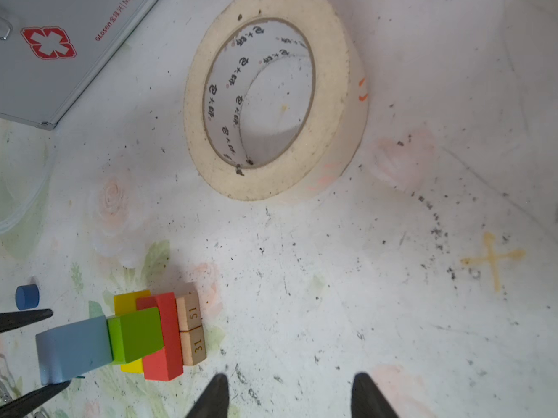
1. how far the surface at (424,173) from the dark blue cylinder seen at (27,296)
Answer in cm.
48.2
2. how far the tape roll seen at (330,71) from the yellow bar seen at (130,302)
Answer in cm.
22.0
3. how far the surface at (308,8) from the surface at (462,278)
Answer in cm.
15.3
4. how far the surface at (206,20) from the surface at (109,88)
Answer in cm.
14.0
